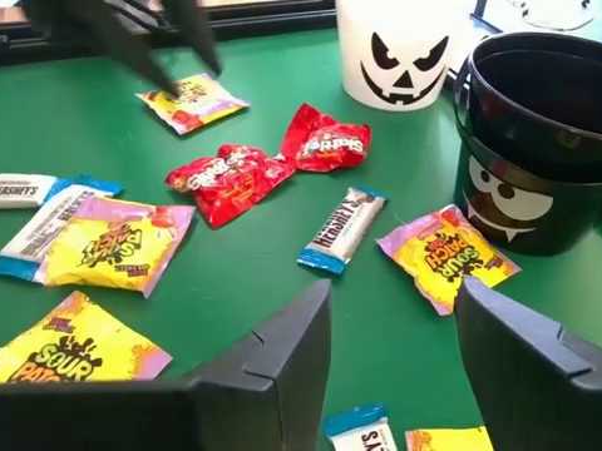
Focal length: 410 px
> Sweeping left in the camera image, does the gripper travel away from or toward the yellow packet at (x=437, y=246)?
away from
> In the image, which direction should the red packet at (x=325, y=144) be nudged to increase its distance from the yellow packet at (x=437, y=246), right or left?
left
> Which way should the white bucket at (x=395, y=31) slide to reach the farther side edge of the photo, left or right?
left
